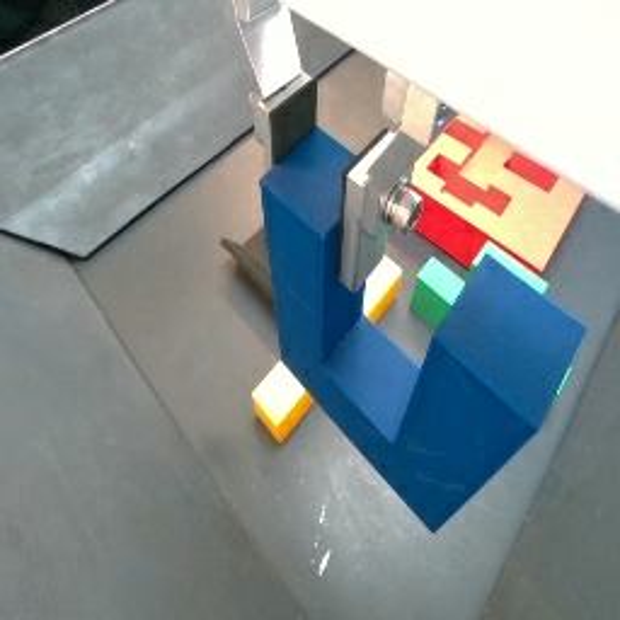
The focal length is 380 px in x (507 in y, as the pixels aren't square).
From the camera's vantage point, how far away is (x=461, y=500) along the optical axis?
137 mm

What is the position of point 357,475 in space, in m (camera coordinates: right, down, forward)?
(0.054, 0.123, 0.373)

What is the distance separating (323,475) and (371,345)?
22.7 cm

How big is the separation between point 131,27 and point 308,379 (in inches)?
21.81

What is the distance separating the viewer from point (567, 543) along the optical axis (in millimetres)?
306

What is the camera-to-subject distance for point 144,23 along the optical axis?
1.829 feet

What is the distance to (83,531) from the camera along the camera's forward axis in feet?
0.885

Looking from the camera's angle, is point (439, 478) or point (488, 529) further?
point (488, 529)

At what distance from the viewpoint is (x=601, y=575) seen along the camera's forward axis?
27.7cm

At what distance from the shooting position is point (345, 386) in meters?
0.168

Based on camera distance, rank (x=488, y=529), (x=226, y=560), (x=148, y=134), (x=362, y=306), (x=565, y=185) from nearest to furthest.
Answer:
(x=362, y=306), (x=226, y=560), (x=488, y=529), (x=565, y=185), (x=148, y=134)

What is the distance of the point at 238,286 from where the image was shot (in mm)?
485

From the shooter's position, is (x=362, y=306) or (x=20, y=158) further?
(x=20, y=158)

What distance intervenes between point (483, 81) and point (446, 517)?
0.436 ft

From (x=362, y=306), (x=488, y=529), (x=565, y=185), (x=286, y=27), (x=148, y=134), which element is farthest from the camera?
(x=148, y=134)

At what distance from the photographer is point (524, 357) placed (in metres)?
0.100

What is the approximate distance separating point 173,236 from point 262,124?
440 millimetres

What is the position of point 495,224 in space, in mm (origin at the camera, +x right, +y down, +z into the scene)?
(226, -76, 442)

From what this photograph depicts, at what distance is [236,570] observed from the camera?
12.24 inches

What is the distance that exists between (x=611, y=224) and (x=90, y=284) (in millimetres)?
703

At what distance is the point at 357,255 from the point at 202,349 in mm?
352

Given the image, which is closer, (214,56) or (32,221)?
(32,221)

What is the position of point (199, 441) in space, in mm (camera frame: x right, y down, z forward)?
(-108, 104, 395)
